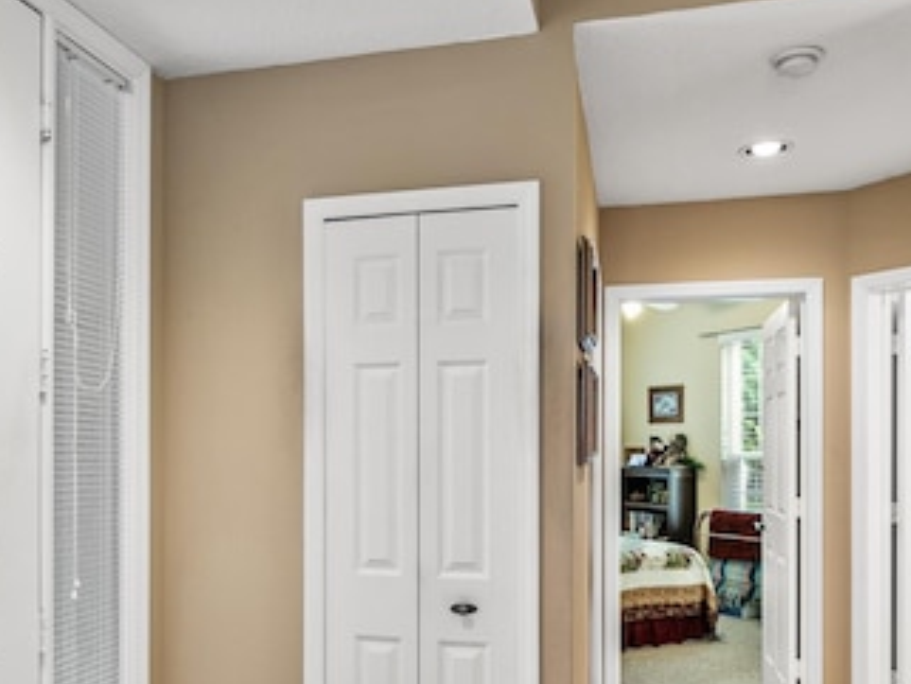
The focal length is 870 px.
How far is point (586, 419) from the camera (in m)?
2.647
